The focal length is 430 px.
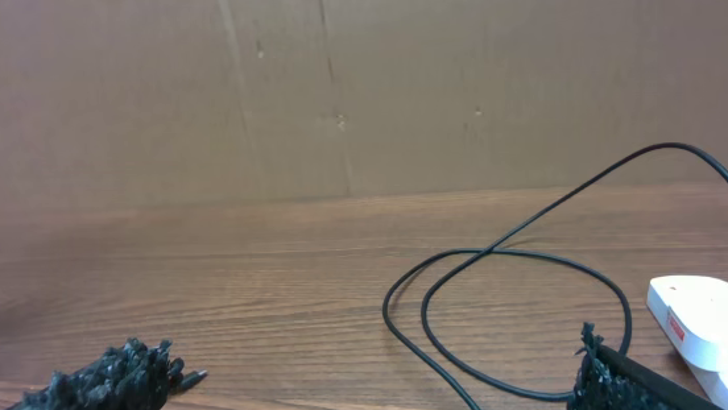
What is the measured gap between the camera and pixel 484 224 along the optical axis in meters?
0.523

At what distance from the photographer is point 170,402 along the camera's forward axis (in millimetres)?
338

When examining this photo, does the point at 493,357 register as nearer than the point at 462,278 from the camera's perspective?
Yes

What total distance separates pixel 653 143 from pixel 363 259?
16.10 inches

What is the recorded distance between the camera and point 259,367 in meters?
0.360

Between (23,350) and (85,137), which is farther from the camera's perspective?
(85,137)

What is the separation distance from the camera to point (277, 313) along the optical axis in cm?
42.2

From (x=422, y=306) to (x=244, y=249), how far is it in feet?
0.864

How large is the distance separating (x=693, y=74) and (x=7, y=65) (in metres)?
0.987

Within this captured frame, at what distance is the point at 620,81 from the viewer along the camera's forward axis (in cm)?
52.6

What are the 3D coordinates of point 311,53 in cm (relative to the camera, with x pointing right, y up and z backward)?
(-7.1, 20.8, -59.0)

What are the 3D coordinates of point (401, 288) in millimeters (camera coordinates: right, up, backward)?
(38, -84, -432)

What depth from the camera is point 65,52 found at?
0.661m

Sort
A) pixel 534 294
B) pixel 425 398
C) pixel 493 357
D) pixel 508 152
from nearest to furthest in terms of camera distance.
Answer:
pixel 425 398 → pixel 493 357 → pixel 534 294 → pixel 508 152

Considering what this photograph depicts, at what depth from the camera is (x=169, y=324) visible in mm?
430

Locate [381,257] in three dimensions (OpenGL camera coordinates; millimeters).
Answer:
(21, -60, -490)

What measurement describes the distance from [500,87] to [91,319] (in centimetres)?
55.4

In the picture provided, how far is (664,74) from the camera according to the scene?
0.513 meters

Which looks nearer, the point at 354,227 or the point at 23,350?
the point at 23,350

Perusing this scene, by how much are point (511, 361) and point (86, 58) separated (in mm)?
719

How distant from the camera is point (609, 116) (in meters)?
0.545

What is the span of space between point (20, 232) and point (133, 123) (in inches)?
10.91

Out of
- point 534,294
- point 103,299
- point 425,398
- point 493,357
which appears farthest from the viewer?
point 103,299
